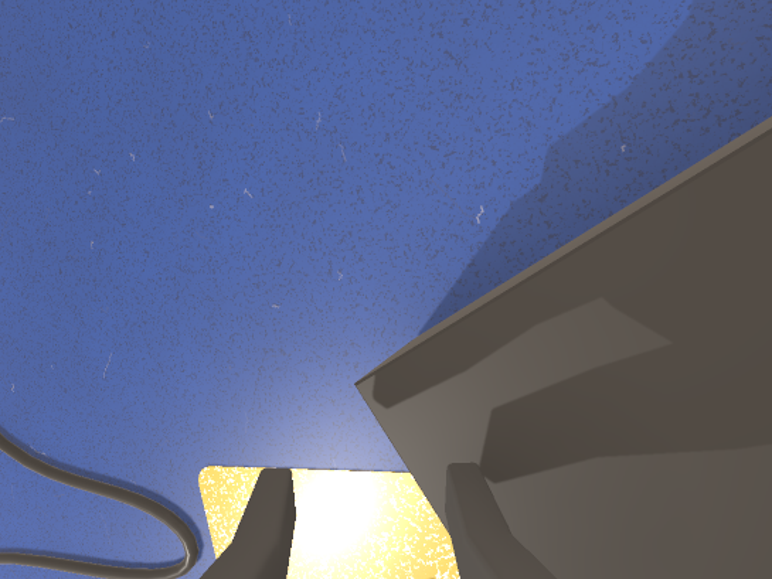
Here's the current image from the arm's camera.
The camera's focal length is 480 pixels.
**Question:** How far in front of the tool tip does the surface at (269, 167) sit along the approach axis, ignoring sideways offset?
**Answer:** 10.9 cm.

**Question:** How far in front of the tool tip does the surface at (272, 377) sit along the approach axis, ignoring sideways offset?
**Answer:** 9.4 cm.

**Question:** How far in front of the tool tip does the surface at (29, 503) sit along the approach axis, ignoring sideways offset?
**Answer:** 15.2 cm.

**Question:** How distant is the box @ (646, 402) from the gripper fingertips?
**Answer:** 6.3 cm.

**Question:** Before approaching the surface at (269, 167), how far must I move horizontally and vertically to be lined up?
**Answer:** Left: 3.8 cm; up: 6.2 cm.

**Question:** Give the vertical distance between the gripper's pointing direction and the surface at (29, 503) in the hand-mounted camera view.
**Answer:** Down: 14.9 cm.

